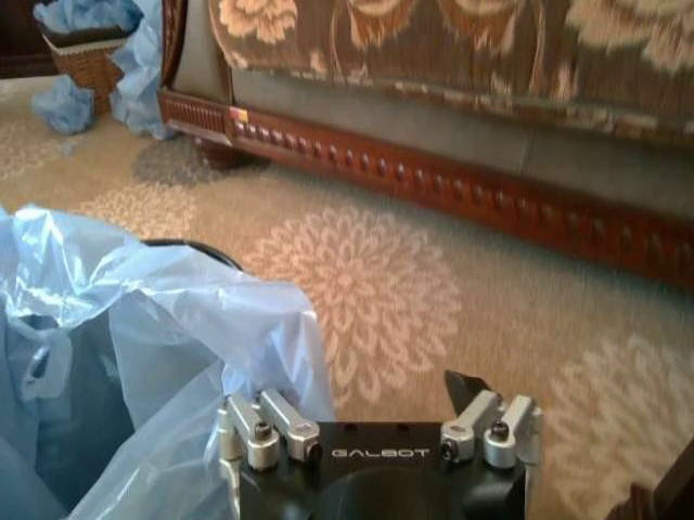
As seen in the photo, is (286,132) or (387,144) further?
(286,132)

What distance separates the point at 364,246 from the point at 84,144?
0.96 m

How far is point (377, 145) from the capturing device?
737mm

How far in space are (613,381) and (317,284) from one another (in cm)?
51.4

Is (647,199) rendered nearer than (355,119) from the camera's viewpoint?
Yes

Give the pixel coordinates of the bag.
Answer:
(163, 314)

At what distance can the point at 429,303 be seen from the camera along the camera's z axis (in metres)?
0.66

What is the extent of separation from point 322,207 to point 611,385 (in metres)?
0.64

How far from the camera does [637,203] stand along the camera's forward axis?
570 millimetres

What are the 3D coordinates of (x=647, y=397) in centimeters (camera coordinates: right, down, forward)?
(45.5, 14.9, 53.5)

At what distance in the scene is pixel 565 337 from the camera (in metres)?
0.61

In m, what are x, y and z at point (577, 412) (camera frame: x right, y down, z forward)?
(0.338, 0.162, 0.520)

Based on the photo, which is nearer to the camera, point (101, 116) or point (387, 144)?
point (387, 144)

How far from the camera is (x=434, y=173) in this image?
2.288 feet

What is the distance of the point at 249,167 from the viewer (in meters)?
1.02

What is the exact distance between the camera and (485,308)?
0.66 metres

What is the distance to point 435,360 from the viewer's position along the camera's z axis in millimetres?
581

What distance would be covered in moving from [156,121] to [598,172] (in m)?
1.17
